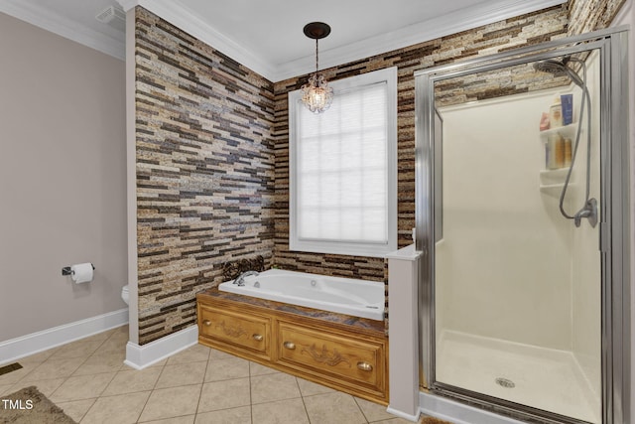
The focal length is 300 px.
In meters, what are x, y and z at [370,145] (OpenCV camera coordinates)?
(0.53, -0.67, 3.02)

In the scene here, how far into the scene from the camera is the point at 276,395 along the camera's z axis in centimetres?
193

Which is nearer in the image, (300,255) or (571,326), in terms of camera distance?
(571,326)

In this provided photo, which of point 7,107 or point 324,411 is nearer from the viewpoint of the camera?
point 324,411

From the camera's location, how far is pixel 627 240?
4.24 feet

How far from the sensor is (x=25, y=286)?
2428mm

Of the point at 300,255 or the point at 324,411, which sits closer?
the point at 324,411

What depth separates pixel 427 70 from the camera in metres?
1.74

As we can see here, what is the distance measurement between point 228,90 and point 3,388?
9.34 ft

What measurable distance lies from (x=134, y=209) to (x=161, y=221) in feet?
0.71

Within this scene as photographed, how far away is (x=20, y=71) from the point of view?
94.0 inches

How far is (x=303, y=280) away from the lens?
3211 mm

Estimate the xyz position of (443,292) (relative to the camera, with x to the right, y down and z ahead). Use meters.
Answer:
(0.79, 0.50, 1.88)

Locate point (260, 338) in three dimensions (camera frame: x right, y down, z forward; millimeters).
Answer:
(-442, 976, 2324)

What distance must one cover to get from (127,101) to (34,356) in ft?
7.07

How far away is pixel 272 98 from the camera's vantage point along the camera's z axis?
358 cm

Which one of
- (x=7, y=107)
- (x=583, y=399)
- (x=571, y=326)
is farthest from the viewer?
(x=7, y=107)

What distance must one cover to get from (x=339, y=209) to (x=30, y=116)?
9.18ft

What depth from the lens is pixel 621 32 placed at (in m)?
1.29

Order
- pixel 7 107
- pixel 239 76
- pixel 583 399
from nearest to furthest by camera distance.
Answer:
pixel 583 399 → pixel 7 107 → pixel 239 76

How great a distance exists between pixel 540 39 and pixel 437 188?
1626 millimetres

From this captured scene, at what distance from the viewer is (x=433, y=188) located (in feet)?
5.82

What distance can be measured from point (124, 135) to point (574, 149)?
3.69 metres
